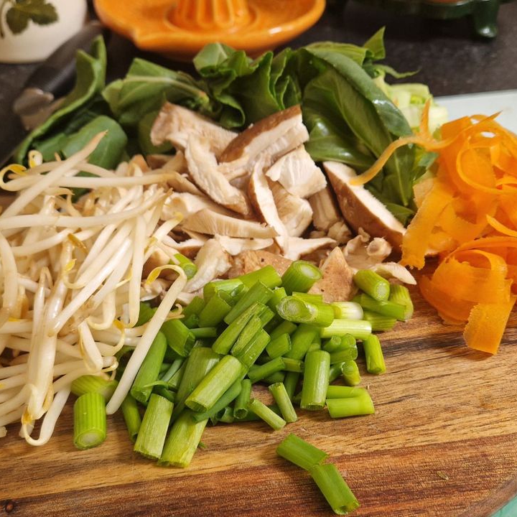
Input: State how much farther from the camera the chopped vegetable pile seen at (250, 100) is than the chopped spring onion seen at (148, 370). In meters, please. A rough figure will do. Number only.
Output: 0.09
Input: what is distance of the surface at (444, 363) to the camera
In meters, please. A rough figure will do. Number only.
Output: 0.38
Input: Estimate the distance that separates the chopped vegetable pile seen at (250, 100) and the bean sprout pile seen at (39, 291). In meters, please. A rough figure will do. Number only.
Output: 0.15
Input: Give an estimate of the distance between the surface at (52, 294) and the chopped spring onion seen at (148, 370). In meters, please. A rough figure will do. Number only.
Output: 0.05
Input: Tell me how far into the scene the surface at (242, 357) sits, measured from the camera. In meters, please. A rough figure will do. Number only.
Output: 0.36
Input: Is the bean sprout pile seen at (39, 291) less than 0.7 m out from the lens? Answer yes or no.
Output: yes
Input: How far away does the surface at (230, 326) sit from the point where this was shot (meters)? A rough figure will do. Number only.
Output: 0.37
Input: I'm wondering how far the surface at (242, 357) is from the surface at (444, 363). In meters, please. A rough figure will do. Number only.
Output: 0.09
